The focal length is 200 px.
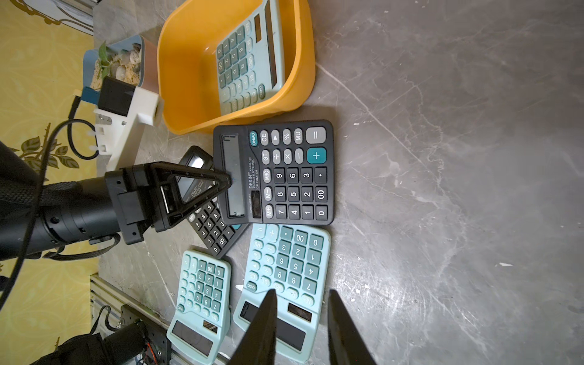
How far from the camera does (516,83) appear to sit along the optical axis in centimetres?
18.2

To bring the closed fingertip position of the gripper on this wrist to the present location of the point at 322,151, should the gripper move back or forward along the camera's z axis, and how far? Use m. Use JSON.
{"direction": "forward", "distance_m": 0.154}

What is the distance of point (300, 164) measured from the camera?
260 mm

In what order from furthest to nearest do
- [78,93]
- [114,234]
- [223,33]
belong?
[78,93], [223,33], [114,234]

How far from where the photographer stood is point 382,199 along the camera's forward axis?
0.774 ft

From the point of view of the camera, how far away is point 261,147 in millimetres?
277

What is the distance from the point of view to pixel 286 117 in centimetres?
29.2

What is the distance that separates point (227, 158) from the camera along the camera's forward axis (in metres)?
0.284

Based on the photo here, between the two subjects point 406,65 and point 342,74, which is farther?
point 342,74

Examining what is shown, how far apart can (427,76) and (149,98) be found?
0.976 ft

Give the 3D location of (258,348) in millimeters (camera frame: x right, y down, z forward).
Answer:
(-12, 47, 62)

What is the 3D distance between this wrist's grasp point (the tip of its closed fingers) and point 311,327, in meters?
0.192

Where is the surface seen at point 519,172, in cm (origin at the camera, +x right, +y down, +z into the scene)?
(19.8, -0.9, 18.2)

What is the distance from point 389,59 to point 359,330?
11.75 inches

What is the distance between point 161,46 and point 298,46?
0.815 feet

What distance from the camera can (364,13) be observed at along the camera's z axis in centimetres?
24.0

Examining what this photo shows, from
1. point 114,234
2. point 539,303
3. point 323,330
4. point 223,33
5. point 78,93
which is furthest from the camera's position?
point 78,93

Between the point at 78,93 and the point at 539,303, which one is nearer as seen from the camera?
the point at 539,303

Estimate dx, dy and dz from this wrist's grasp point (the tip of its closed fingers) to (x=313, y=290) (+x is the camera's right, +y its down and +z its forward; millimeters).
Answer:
(20, 73, 158)

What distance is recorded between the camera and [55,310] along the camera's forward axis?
57.0 centimetres

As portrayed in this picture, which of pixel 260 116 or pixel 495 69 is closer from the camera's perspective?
pixel 495 69

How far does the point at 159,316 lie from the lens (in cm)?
45.6

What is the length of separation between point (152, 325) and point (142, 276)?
104 mm

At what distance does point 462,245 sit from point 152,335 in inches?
23.49

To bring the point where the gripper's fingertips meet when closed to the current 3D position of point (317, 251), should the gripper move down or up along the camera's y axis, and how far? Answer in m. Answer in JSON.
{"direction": "down", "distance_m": 0.029}

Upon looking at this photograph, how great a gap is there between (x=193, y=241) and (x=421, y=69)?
431mm

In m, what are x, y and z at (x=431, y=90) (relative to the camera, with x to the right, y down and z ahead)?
(0.138, -0.090, 0.212)
